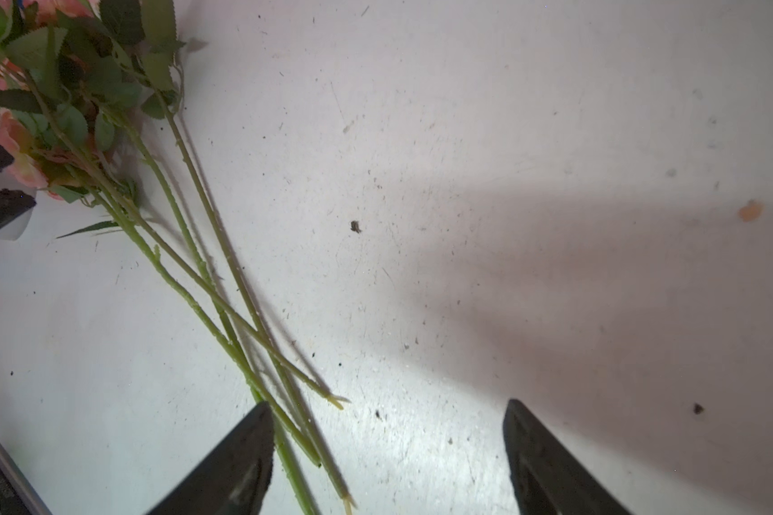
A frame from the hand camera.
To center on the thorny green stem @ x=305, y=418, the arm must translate left.
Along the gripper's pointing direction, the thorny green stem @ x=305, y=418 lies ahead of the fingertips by 5.3 cm.
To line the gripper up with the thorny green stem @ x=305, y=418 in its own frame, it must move 7.5 cm down.
